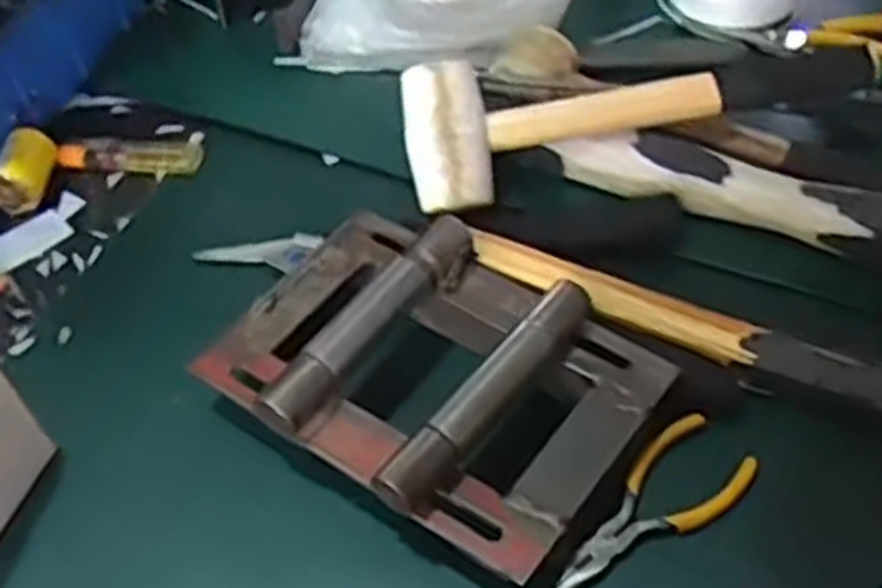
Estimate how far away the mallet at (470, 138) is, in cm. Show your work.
Endpoints: (402, 140), (722, 112)
Physical size ≈ 17.9 cm
Size in the image = sqrt((722 - 402)^2 + (140 - 112)^2) = 321 px
Focal length ≈ 1000 px
Depth = focal length * physical size / size in the image = 1000 * 17.9 / 321 = 55.8 cm
